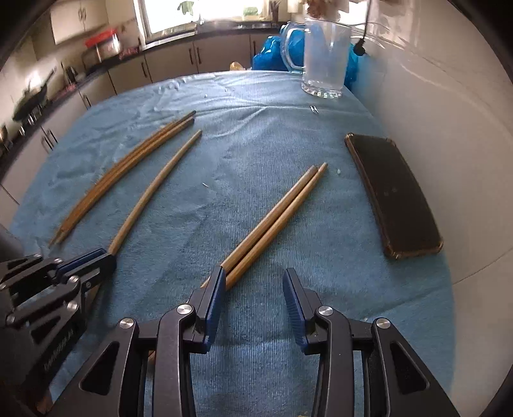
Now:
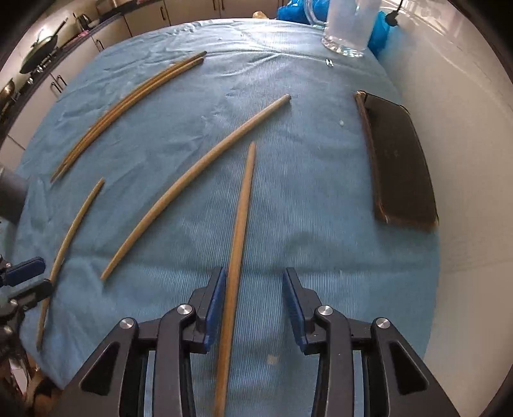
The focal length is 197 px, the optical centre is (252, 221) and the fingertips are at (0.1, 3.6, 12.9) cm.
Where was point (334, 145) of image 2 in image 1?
[337, 196]
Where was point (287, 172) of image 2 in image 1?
[299, 233]
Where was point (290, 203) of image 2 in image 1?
[306, 262]
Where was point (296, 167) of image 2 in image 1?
[306, 226]
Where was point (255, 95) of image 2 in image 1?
[252, 155]
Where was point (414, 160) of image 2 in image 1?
[411, 193]
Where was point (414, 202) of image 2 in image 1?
[418, 232]
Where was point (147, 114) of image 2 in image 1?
[146, 182]
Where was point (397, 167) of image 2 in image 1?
[397, 204]
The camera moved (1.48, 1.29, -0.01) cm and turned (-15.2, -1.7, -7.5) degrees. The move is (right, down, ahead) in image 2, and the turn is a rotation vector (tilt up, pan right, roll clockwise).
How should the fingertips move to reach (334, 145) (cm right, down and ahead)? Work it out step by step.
Match in image 1: (337, 196)
Lens distortion: too large to triangulate
Depth ≈ 16.0 cm
Right of the camera ≈ 7.5 cm
Down from the camera ≈ -7.0 cm
Offset = (right, down, depth) - fingertips = (7.5, -7.0, 16.0) - (0.1, 3.6, 12.9) = (7.4, -10.6, 3.1) cm
Between the fingers? no
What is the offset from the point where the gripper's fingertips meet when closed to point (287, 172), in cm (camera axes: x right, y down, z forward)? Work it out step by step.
Match in image 1: (299, 233)
Lens distortion: small
Without the rotation = (299, 233) rotated by (15.2, 1.7, 7.5) degrees = (307, 187)
Disparity in x = 307 - 287 = 20 px
Pixels from centre = 307 - 252 = 55 px
Depth = (focal length · move right - pixels from centre · move ahead) / disparity = (197 · 1.48 - 55 · (-0.01)) / 20 = (291.56 - (-0.55)) / 20 = 292.11 / 20 = 14.6 cm
Right of the camera ≈ 2.7 cm
Down from the camera ≈ -3.8 cm
Offset = (right, down, depth) - fingertips = (2.7, -3.8, 14.6) - (0.1, 3.6, 12.9) = (2.6, -7.4, 1.7) cm
Between the fingers? no
